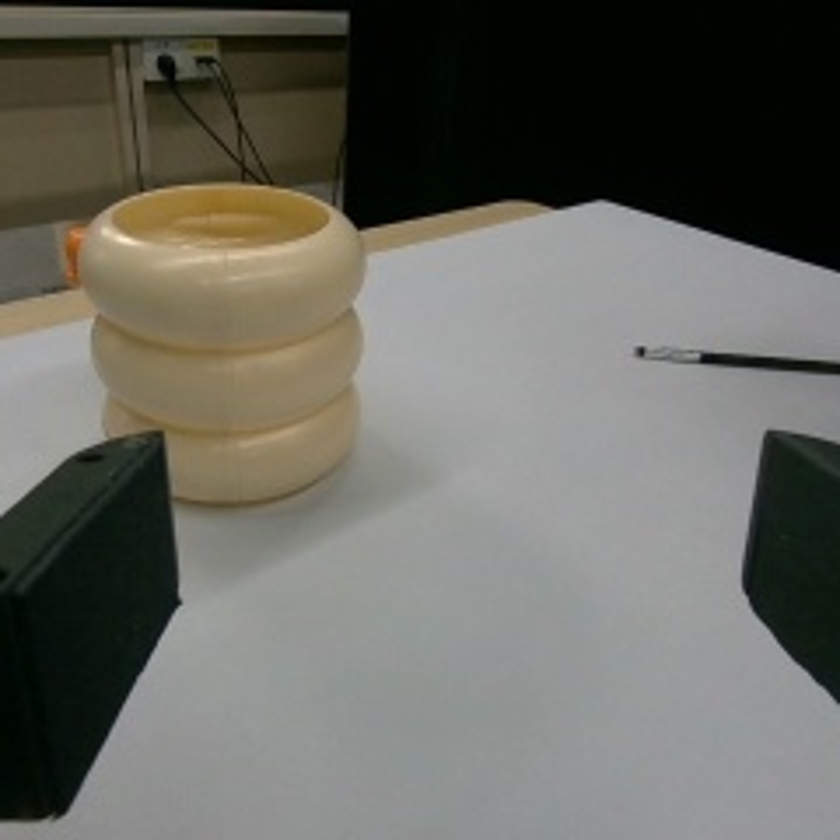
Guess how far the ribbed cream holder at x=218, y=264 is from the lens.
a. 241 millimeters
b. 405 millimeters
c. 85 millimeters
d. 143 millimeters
a.
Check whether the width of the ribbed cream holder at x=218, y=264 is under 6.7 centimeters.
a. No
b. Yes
a.
